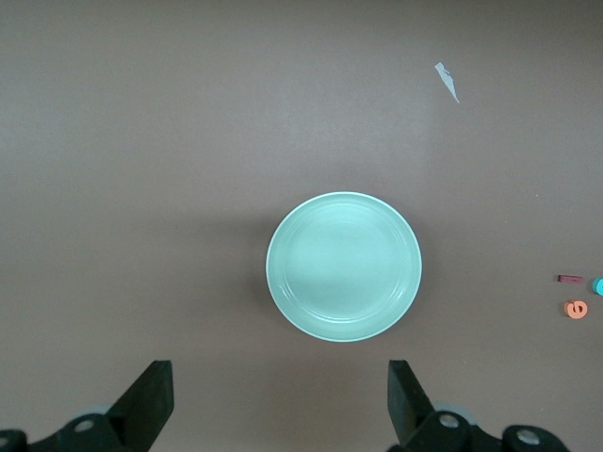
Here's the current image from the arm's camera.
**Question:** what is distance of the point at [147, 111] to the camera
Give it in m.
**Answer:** 0.462

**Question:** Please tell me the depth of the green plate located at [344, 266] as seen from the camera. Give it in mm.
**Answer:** 484

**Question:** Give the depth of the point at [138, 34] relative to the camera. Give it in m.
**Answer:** 0.447

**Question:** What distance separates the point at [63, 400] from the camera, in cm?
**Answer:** 52.4

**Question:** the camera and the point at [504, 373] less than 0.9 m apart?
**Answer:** yes

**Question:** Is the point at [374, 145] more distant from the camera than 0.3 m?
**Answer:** yes

